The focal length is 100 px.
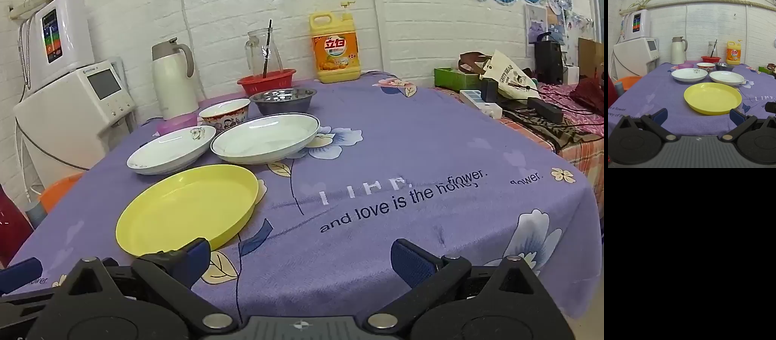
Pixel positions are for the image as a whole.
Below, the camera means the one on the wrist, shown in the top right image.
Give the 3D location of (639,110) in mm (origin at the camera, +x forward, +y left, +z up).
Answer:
(249, 157, -76)

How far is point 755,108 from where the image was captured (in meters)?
0.235

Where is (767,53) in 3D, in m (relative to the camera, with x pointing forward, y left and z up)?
(0.918, -0.962, 0.402)

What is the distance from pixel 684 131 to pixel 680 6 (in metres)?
1.085

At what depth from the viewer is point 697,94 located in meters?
0.329

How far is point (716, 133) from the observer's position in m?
0.174

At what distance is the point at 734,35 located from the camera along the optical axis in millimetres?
874

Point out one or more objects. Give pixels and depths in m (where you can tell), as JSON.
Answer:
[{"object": "patterned white bowl", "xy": [705, 66]}, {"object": "white thermos jug", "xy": [677, 51], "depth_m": 0.823}, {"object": "water dispenser", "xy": [636, 56]}, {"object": "small purple bowl", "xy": [685, 66]}, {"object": "yellow detergent bottle", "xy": [733, 53], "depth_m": 0.840}, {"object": "red basket", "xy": [711, 59], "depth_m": 0.795}]

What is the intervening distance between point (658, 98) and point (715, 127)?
20.8 cm

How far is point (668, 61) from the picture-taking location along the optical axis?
993 millimetres

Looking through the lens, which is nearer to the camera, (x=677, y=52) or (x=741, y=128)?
(x=741, y=128)

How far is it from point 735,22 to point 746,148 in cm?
113.2

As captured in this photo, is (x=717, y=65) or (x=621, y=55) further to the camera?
(x=621, y=55)

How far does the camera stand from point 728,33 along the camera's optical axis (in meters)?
0.867

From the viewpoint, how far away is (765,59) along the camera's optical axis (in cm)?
95.0

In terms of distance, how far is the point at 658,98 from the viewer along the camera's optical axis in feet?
1.025

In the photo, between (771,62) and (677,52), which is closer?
(677,52)

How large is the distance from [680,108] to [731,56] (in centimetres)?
79.7
